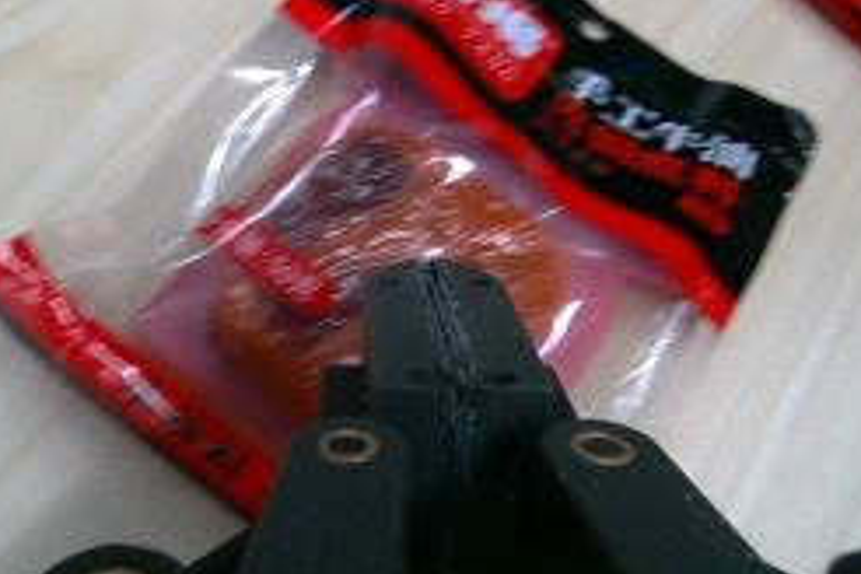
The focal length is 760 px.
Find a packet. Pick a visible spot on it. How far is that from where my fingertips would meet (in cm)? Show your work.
Where the fingertips would meet: at (425, 327), depth ≈ 11.4 cm
Packet: at (439, 117), depth ≈ 16.1 cm
Forward = object depth − fingertip depth = 16.1 − 11.4 = 4.7 cm
Right of the fingertips ≈ 0.7 cm
Down from the fingertips ≈ -4.1 cm
Distance = √(forward² + right² + down²) = √(4.7² + 0.7² + (-4.1)²) = 6.3 cm
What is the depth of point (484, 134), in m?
0.16
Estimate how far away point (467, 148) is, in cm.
15.9
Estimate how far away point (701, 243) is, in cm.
15.6
